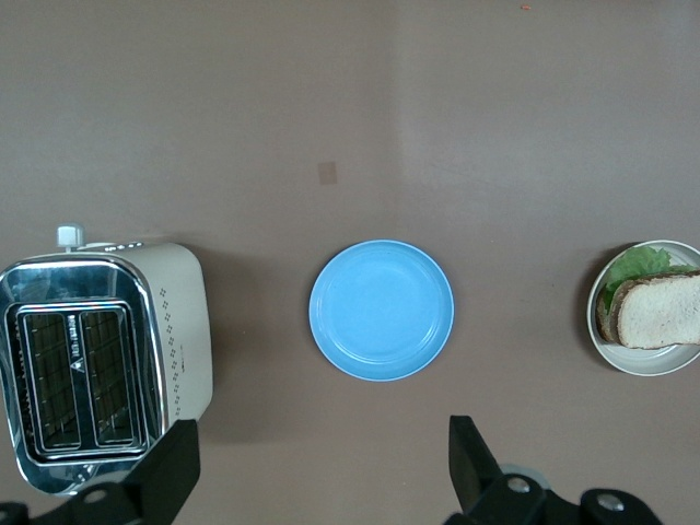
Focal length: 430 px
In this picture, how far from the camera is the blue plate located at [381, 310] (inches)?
Depth: 23.5 in.
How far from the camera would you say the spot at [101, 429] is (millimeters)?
Approximately 425 mm.
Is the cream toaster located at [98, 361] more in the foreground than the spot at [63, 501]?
Yes
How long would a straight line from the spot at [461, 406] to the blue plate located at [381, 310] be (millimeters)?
Roughly 192 mm.
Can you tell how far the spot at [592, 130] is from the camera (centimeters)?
Estimated at 58.3 cm.
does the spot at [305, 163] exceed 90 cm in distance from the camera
No
